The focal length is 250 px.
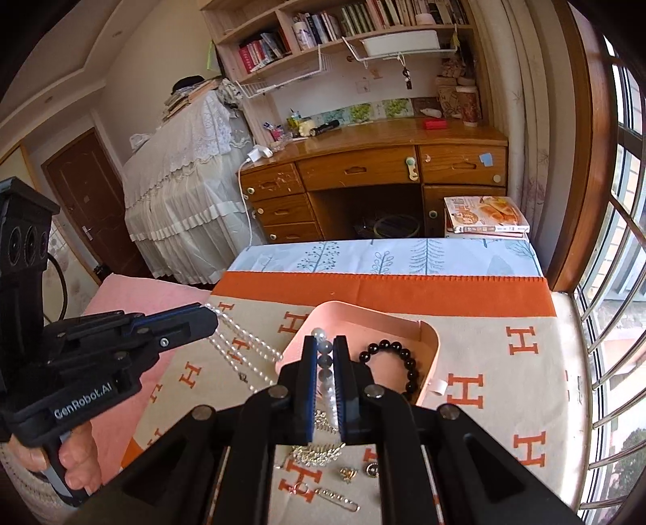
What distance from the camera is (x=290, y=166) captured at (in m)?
0.961

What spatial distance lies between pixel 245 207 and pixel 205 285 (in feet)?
2.551

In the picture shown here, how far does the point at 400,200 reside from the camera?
1.088 metres

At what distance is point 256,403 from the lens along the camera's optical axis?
7.1cm

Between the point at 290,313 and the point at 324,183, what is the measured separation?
0.726 meters

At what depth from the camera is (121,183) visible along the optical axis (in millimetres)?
2217

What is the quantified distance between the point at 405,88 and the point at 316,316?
1.265 metres

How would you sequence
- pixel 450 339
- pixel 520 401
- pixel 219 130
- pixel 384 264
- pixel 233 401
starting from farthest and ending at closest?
1. pixel 219 130
2. pixel 384 264
3. pixel 233 401
4. pixel 450 339
5. pixel 520 401

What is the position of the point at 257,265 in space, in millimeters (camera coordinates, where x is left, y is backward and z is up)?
(151, -546, 29)

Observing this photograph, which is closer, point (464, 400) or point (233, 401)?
point (464, 400)

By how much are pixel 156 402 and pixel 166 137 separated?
61.77 inches

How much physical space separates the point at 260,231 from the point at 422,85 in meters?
1.209

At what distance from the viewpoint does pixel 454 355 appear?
10.60 inches

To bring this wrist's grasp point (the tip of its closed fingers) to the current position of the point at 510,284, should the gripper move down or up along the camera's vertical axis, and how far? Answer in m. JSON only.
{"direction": "up", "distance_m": 0.026}

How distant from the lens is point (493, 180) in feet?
2.222

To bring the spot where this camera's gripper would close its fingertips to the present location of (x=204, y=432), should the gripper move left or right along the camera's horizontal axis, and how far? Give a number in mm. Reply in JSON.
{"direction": "left", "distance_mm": 36}

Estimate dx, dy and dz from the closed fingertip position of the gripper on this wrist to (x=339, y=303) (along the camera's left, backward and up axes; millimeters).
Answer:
(-20, -205, 3)

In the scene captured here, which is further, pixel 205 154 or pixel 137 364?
pixel 205 154

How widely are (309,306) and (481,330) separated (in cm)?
27.0

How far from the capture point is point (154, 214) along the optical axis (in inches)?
55.46

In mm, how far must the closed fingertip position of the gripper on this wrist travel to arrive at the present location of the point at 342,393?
50

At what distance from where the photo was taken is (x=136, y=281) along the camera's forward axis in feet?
3.484

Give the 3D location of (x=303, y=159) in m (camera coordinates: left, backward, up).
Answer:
(0.085, -0.923, 0.486)

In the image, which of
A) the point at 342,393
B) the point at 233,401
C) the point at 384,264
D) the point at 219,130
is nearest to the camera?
the point at 342,393

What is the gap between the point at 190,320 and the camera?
0.128 meters

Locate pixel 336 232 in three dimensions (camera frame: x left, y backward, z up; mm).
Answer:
(-63, -1273, 240)

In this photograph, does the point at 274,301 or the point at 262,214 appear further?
the point at 262,214
